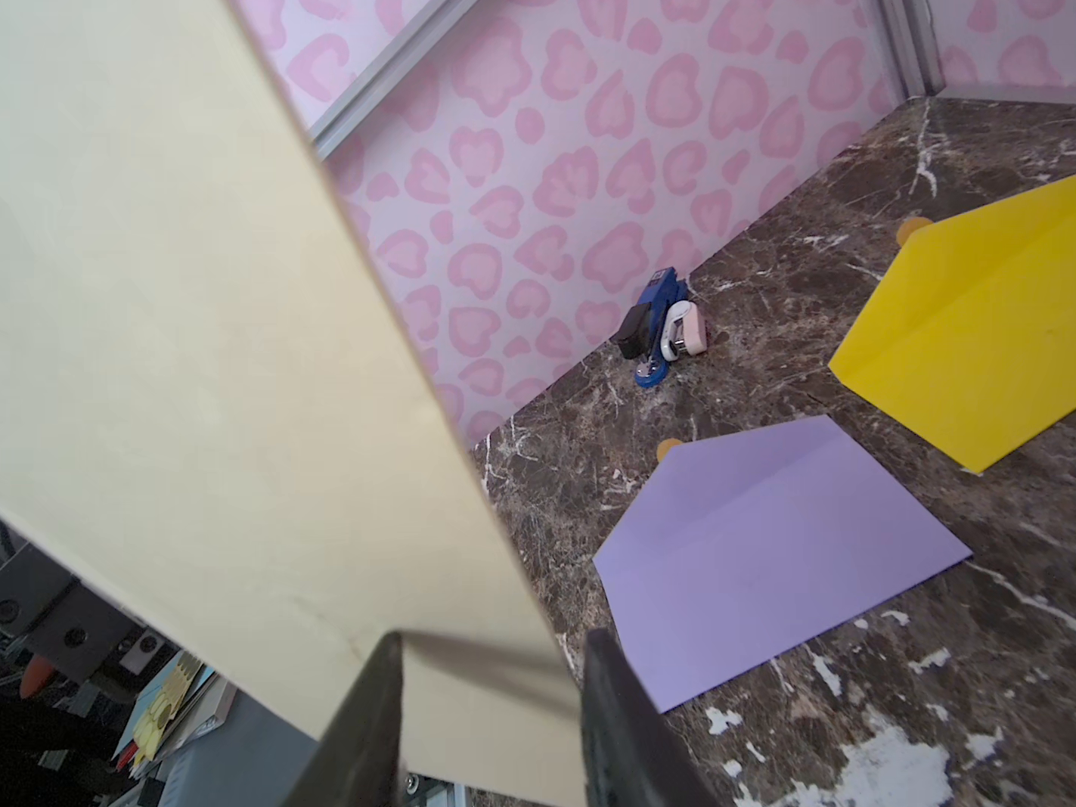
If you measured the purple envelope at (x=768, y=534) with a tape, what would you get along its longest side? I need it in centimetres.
approximately 21.9 cm

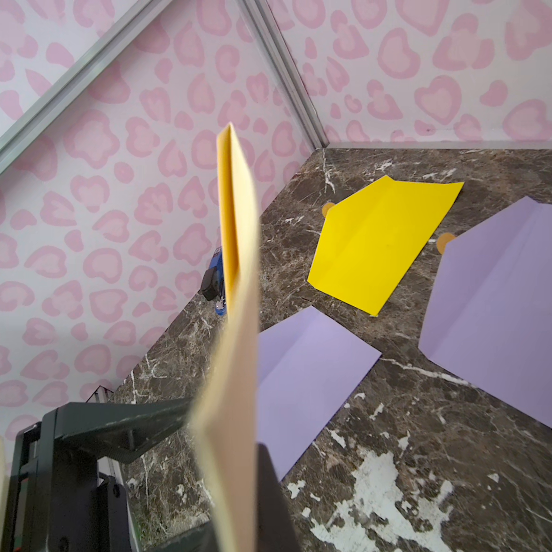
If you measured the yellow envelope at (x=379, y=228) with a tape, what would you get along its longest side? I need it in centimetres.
approximately 21.2 cm

